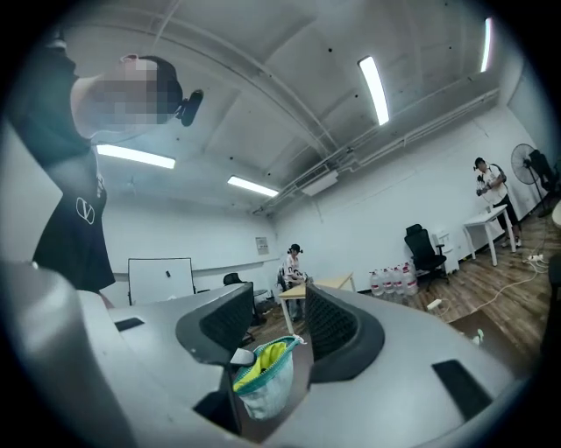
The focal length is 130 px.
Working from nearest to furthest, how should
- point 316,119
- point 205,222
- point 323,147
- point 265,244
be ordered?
point 316,119 → point 323,147 → point 205,222 → point 265,244

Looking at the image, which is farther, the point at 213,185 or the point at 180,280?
the point at 213,185

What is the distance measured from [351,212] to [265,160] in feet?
8.017

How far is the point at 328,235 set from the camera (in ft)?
11.192

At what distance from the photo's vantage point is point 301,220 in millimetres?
4057

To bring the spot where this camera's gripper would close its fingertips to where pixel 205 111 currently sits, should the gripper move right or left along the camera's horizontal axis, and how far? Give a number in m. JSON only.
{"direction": "left", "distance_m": 1.161}

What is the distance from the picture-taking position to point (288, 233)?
172.32 inches

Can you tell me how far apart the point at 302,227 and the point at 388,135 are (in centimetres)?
341.6

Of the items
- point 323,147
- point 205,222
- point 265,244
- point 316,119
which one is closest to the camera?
point 316,119

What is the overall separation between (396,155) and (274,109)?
290.4 cm

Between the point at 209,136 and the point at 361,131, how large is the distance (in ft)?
11.512

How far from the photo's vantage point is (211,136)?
1985 mm

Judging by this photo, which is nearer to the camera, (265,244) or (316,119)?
(316,119)

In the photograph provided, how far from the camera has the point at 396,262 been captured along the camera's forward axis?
221.8 centimetres

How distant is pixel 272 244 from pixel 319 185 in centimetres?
251.9

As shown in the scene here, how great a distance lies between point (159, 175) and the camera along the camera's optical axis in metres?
2.234

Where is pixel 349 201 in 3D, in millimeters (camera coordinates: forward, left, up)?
(3110, -1757, 505)

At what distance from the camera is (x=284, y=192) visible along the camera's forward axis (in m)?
3.788

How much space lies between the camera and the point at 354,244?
2.922 meters

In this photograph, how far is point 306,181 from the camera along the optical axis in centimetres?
315.4

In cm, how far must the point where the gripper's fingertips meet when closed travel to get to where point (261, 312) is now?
378.4

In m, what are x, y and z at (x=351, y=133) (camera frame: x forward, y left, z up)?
(2.695, -1.765, 2.193)

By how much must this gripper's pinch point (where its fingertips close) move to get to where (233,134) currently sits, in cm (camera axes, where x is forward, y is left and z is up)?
(199.4, 84.2, 165.9)

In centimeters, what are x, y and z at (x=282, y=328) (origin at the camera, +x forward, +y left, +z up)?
(216.8, -5.5, -209.3)

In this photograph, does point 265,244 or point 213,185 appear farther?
point 265,244

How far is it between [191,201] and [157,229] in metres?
1.105

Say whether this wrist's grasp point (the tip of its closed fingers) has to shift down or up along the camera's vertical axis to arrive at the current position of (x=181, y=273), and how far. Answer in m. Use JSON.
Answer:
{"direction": "down", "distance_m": 0.968}
